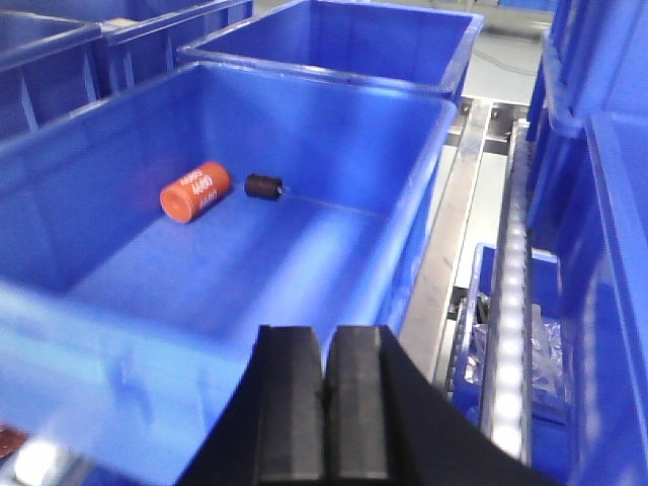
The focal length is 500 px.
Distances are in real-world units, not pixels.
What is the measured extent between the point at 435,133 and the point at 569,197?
0.181 m

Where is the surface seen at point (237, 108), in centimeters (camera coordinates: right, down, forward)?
(-10.8, -14.6, 63.3)

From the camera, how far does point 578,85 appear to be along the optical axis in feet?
1.709

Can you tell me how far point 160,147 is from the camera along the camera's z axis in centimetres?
57.5

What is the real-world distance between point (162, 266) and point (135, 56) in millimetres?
361

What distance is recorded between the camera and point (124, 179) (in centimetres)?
52.8

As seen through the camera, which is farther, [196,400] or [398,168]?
[398,168]

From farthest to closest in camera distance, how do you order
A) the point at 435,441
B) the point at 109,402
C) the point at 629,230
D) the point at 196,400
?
the point at 629,230
the point at 109,402
the point at 196,400
the point at 435,441

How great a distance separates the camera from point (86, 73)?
653 mm

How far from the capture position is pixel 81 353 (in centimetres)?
25.4

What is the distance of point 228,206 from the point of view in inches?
25.13

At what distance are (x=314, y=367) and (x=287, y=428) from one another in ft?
0.057

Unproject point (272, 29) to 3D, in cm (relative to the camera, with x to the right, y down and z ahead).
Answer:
(-8.8, -34.0, 88.1)

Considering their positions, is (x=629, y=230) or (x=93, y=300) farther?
(x=93, y=300)

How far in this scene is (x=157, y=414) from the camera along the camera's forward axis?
27.0cm

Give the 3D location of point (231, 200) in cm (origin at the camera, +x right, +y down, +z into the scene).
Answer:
(-11.9, -3.2, 65.0)

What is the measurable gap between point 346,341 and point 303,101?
525 mm

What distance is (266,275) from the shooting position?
1.726ft

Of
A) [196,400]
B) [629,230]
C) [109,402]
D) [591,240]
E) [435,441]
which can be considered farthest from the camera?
[591,240]

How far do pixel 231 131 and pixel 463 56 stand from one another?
33.5cm

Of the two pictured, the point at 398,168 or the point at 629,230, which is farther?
the point at 398,168

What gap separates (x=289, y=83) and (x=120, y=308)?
0.311m

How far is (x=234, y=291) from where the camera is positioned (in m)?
0.504
